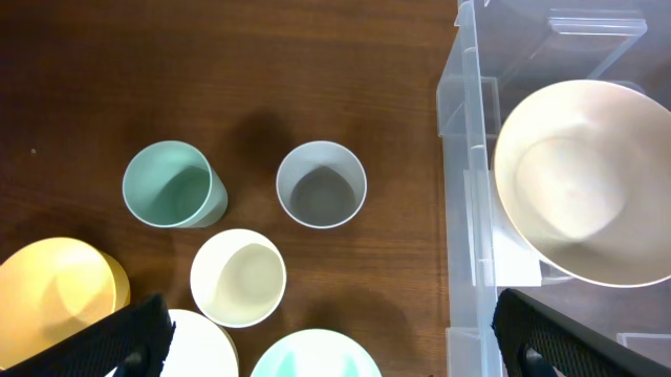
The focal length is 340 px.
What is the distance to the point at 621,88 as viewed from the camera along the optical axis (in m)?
0.325

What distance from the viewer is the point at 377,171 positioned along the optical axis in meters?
0.382

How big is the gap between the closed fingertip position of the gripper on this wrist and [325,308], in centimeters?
26.7

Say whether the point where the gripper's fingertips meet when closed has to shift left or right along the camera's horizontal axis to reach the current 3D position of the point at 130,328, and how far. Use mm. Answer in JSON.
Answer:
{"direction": "left", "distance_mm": 46}

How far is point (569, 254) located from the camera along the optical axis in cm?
32.5

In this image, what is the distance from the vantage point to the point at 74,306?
0.344m

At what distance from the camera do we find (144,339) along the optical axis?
0.082 meters

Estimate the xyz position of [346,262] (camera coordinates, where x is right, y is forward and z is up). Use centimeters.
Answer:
(1.1, 35.8, -7.7)

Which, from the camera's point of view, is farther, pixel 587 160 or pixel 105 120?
pixel 105 120

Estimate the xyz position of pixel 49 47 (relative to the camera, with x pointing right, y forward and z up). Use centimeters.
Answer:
(-35.7, 42.0, 17.7)

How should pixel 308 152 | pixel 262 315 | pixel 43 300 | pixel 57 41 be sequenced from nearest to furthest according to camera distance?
pixel 262 315
pixel 308 152
pixel 43 300
pixel 57 41

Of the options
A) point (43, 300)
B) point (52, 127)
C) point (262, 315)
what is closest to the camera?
point (262, 315)

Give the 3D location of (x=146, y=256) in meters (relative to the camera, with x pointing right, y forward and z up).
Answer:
(-0.202, 0.359, -0.071)

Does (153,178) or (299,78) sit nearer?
(153,178)

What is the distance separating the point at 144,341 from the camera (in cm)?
8.2

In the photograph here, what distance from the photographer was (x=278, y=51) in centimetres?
41.9

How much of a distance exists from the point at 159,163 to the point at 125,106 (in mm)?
139

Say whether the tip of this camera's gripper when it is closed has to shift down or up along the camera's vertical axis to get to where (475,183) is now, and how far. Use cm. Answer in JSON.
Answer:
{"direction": "up", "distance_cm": 3.8}

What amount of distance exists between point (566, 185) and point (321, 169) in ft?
0.845

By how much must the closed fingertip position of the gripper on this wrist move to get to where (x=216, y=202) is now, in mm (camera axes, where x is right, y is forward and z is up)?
(-112, 224, 21)

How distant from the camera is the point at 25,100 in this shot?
1.321 ft

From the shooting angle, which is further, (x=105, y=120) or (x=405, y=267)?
(x=105, y=120)

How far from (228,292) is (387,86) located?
0.289 meters

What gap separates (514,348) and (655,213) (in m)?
0.356

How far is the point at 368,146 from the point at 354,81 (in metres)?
0.085

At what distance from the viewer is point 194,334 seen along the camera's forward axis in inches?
12.99

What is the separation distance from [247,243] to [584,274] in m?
0.301
